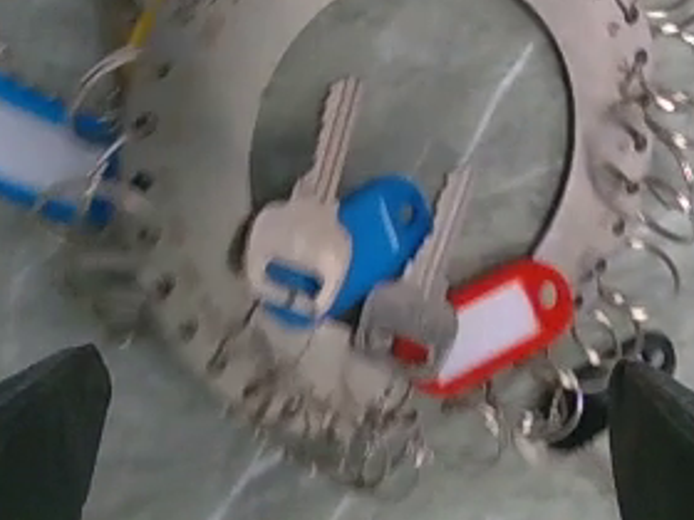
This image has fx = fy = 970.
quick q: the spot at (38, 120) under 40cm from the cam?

yes

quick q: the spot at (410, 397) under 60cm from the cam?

yes

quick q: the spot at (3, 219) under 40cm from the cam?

yes

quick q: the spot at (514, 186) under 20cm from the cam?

no

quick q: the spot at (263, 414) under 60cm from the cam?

yes

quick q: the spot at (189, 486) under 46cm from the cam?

yes

